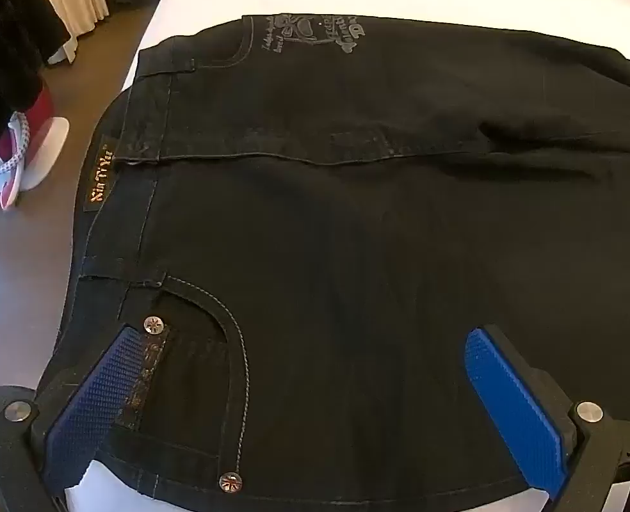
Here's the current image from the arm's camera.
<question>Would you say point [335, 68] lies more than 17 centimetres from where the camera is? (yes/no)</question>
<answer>Yes.</answer>
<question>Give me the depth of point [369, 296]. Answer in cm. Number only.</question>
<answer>21</answer>
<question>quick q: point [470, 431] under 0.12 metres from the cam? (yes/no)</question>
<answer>No.</answer>
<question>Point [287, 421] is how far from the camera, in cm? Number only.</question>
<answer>18</answer>
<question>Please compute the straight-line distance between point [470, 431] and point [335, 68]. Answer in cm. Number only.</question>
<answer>30</answer>
